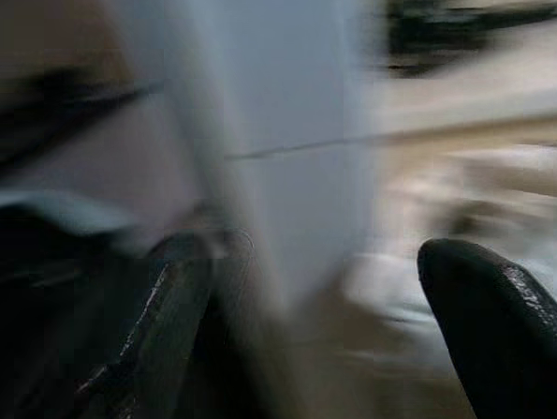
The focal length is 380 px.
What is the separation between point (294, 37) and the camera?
29.5 cm

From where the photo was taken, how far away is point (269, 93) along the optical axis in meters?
0.321

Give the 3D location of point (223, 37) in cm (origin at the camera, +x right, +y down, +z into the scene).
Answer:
(-4.3, -13.2, 29.3)

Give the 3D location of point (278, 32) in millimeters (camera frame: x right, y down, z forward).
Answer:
(0, -137, 294)

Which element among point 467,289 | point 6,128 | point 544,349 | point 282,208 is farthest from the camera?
point 6,128

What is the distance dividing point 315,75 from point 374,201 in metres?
0.132

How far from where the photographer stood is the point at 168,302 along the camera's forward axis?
0.229 ft

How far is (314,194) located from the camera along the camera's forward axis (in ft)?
1.227

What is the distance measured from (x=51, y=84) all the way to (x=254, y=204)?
0.809m

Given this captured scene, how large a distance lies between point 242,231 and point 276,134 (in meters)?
0.107

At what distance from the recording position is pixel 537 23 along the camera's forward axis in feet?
2.845

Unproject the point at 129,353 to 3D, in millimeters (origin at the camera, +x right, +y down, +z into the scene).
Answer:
(-24, 23, 60)

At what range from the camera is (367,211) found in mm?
373

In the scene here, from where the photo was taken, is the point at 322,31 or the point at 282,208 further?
the point at 282,208

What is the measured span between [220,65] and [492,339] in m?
0.284

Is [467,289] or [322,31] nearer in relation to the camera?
[467,289]

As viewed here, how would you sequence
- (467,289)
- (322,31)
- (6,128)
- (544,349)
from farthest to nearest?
(6,128) > (322,31) > (467,289) > (544,349)

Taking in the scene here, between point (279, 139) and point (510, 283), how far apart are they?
29.0 cm

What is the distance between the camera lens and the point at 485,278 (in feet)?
0.242

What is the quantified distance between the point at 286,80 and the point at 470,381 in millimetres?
279

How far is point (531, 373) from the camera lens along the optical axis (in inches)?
2.40

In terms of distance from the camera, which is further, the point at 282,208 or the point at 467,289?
the point at 282,208

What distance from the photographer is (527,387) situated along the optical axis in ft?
0.202
